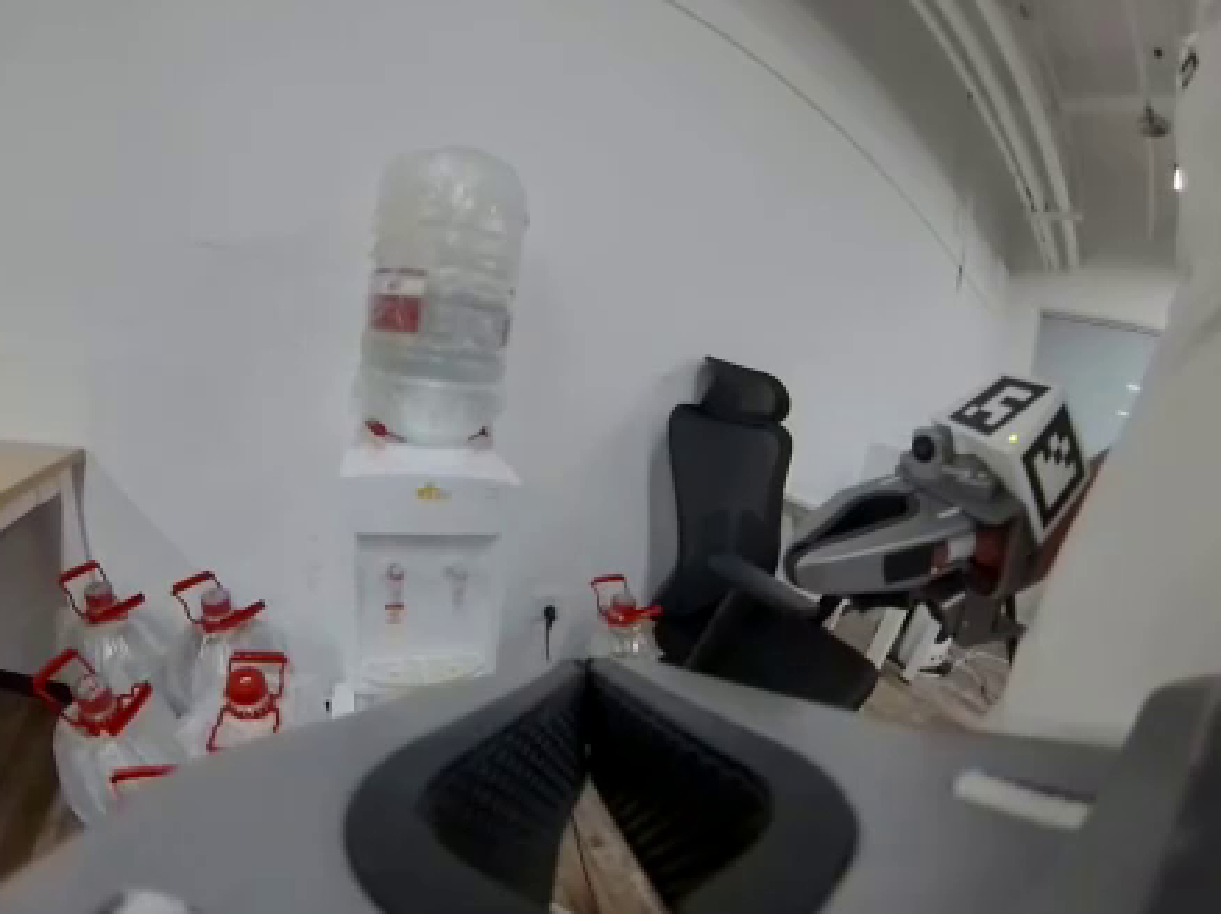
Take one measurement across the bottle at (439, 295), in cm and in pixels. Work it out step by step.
Real size: about 22.9 cm
Edge pixels: (371, 288), (510, 303)
Size in pixels = sqrt((510 - 371)^2 + (303 - 288)^2) = 140 px
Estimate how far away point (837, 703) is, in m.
0.80
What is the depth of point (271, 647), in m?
0.77
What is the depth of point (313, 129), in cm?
64.0
